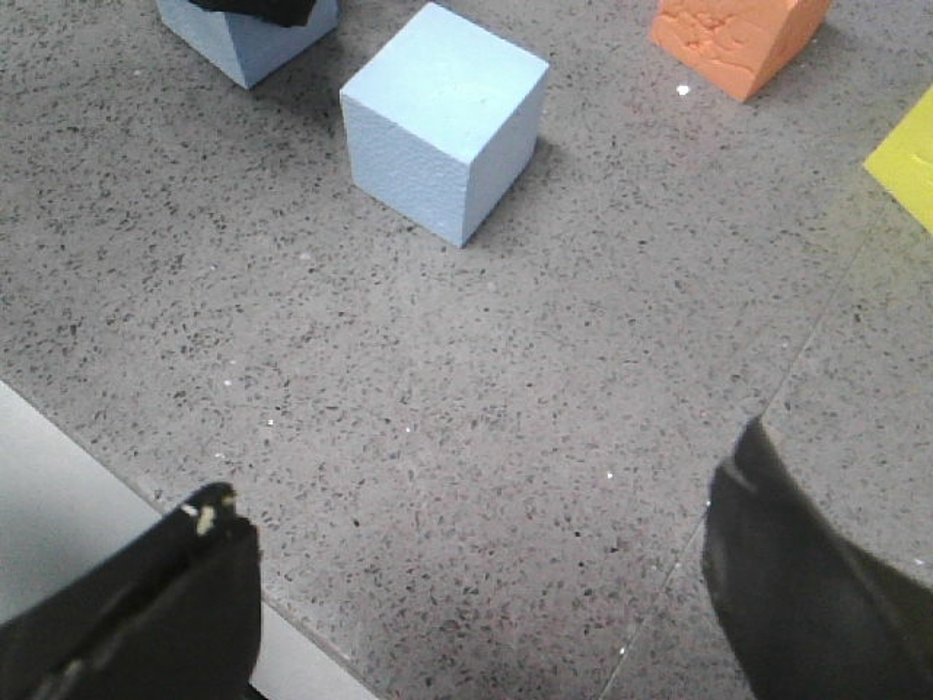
The gap between the jaw tips and the orange foam cube is about 299 mm.
